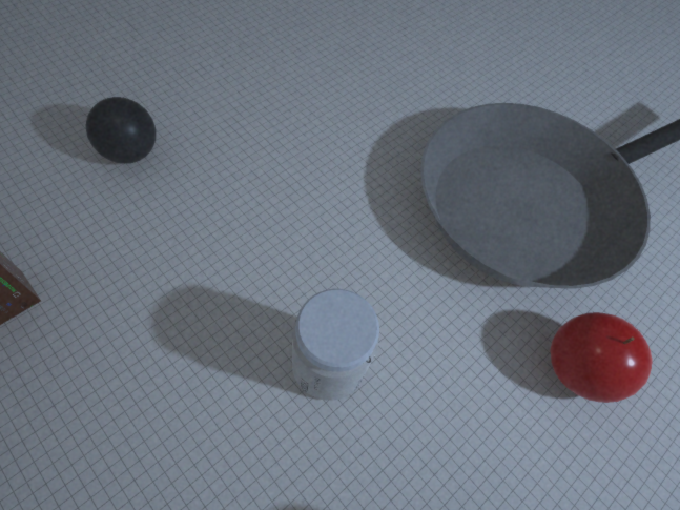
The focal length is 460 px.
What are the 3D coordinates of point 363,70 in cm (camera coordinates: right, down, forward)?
(3.0, -24.2, 61.9)

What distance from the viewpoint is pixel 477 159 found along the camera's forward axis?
21.75 inches

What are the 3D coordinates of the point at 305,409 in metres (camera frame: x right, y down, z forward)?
(-0.030, 0.132, 0.392)

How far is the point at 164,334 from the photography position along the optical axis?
41.4cm

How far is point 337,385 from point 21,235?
34.7 centimetres

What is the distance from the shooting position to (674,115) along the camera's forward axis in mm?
632

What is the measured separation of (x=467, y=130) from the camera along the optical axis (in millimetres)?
544

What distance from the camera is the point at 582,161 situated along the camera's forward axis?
54.5cm

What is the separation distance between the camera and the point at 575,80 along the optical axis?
2.132 ft

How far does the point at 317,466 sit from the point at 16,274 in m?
0.301

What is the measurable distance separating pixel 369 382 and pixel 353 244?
0.144 metres

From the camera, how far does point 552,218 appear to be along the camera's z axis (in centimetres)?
51.8

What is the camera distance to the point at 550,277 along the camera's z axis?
0.479m

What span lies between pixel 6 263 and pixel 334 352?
291mm

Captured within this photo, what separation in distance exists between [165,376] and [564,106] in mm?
583

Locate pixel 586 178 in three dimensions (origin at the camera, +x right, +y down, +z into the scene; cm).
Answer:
(28.6, -8.8, 54.3)

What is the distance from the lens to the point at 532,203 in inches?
20.72
